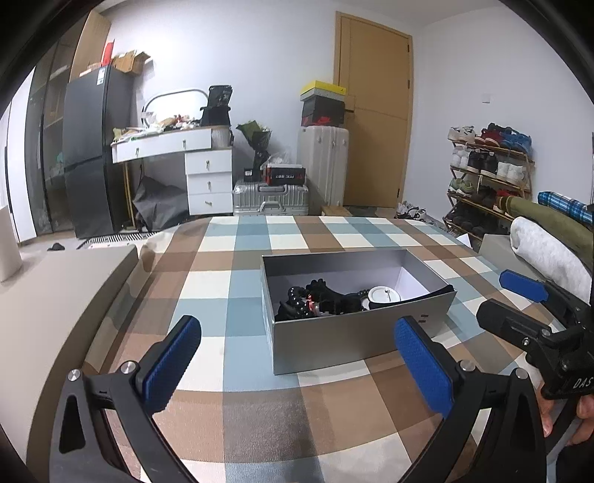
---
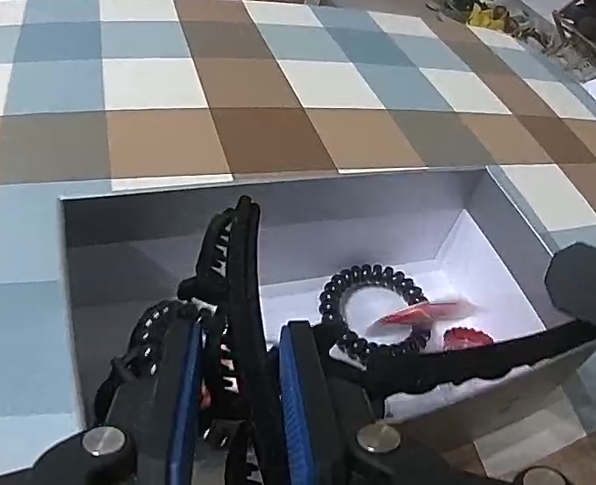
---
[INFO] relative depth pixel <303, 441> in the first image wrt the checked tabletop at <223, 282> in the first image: -0.172 m
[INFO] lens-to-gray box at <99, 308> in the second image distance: 0.208 m
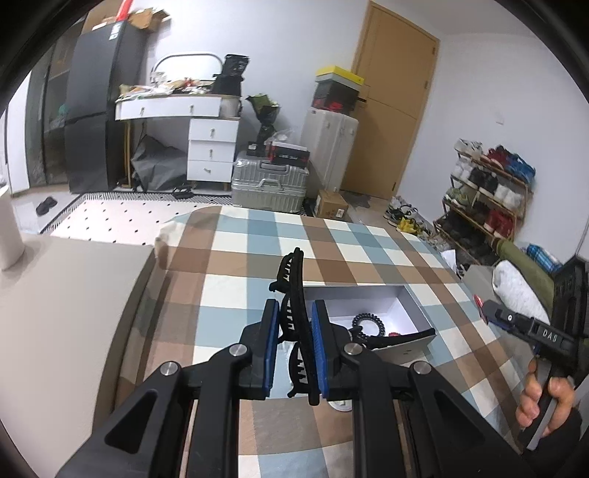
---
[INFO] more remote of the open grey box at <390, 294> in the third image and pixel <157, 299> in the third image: The open grey box at <390, 294> in the third image
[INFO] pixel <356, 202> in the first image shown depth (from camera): 2.283 m
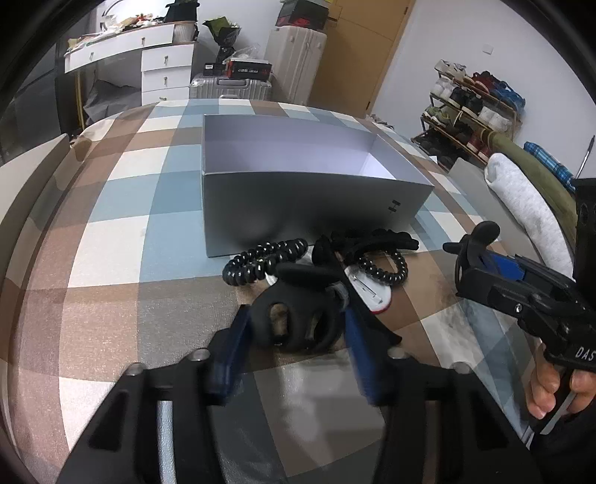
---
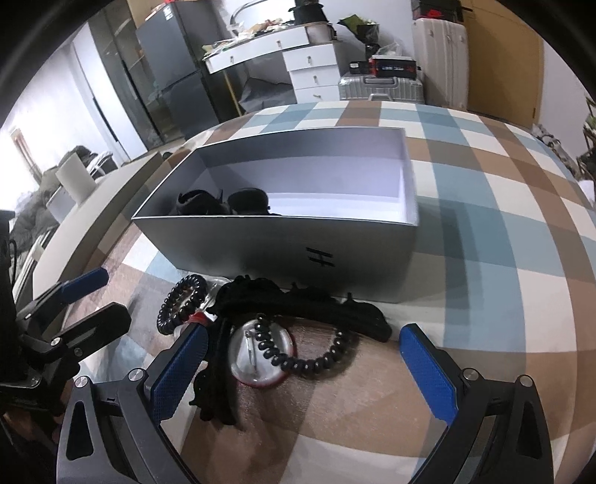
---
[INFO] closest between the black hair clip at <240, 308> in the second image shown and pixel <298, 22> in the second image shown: The black hair clip at <240, 308> in the second image shown
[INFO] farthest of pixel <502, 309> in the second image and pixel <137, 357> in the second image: Pixel <502, 309> in the second image
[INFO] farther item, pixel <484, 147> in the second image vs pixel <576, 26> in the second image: Pixel <576, 26> in the second image
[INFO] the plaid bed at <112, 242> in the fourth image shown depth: 0.132 m
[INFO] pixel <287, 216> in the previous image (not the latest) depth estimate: 0.142 m
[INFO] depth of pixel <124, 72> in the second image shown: 0.340 m
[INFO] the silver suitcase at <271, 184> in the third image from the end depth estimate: 1.389 m
